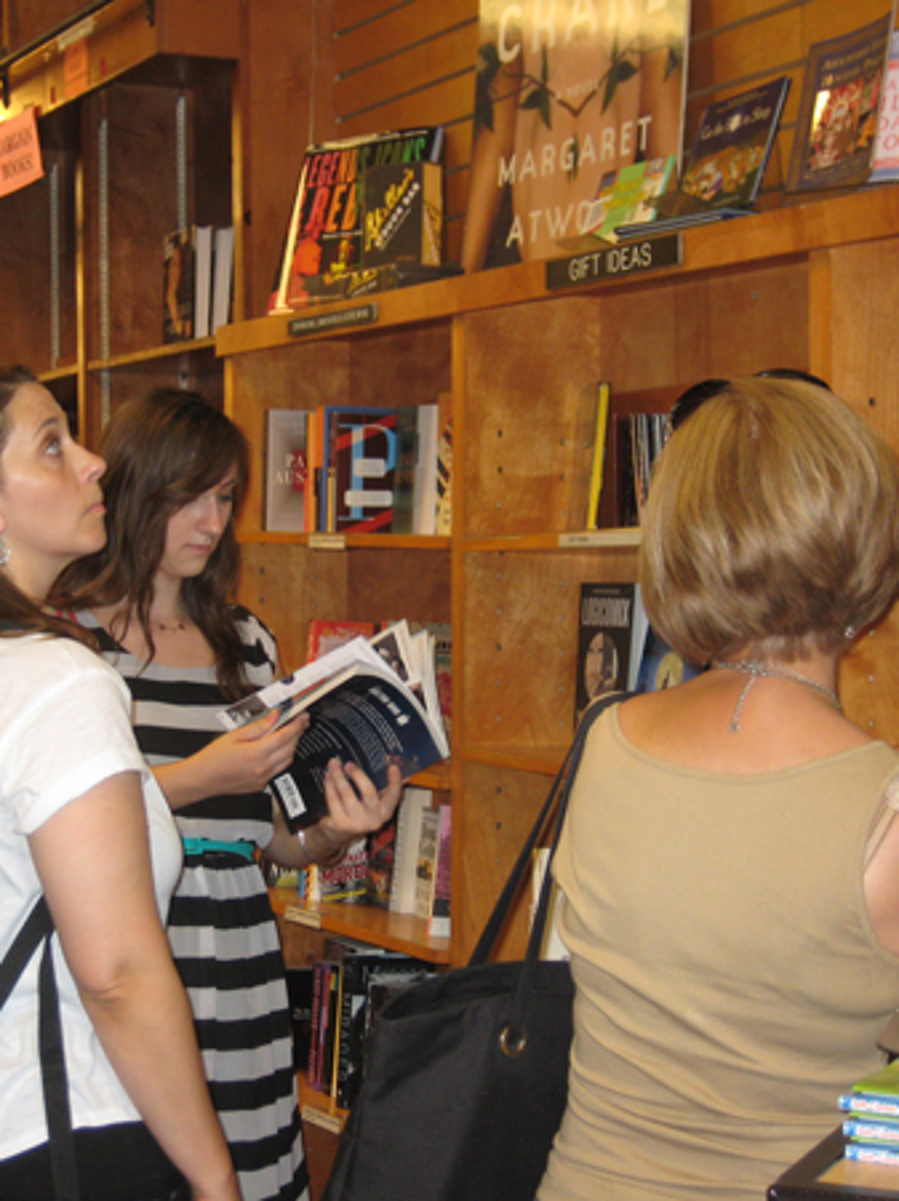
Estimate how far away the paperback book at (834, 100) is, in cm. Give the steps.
Opposite edges: (889, 9), (789, 191)
Physical size ≈ 28.8 cm
Size in the image = √((889 - 789)² + (191 - 9)²) = 208 px
Focal length ≈ 1390 px
Depth = focal length × physical size / size in the image = 1390 × 28.8 / 208 = 192.5 cm
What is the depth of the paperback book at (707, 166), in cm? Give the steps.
Opposite edges: (621, 239), (789, 78)
Physical size ≈ 35.0 cm
Size in the image = √((789 - 621)² + (239 - 78)²) = 233 px
Depth = focal length × physical size / size in the image = 1390 × 35.0 / 233 = 208.8 cm
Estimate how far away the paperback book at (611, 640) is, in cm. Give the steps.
Opposite edges: (588, 582), (583, 710)
Physical size ≈ 22.0 cm
Size in the image = √((588 - 583)² + (710 - 582)²) = 128 px
Depth = focal length × physical size / size in the image = 1390 × 22.0 / 128 = 238.9 cm
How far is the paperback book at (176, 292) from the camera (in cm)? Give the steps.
Opposite edges: (178, 230), (178, 341)
Physical size ≈ 27.2 cm
Size in the image = 341 - 230 = 111 px
Depth = focal length × physical size / size in the image = 1390 × 27.2 / 111 = 340.6 cm
